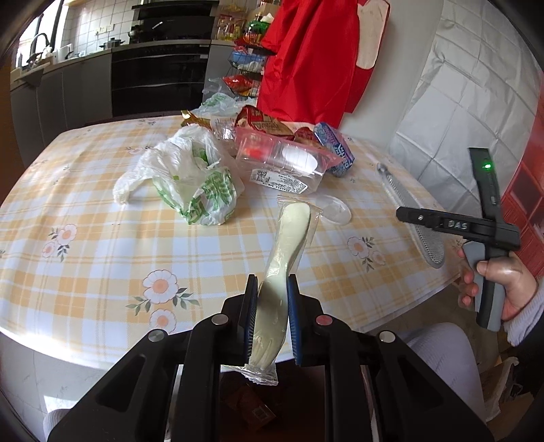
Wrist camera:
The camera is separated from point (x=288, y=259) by 14.0 centimetres.
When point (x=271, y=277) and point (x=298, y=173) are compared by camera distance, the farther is point (x=298, y=173).
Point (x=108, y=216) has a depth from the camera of 22.4 centimetres.
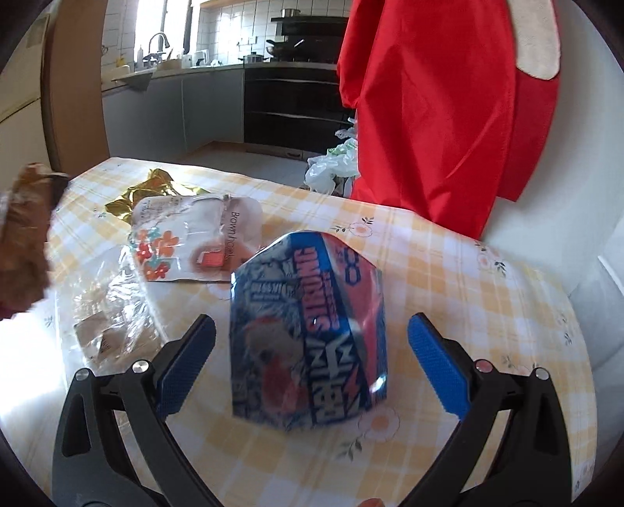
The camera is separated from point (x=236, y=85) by 151.5 centimetres.
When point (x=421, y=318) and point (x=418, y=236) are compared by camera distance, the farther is point (x=418, y=236).
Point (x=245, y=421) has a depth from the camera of 12.6 centimetres.
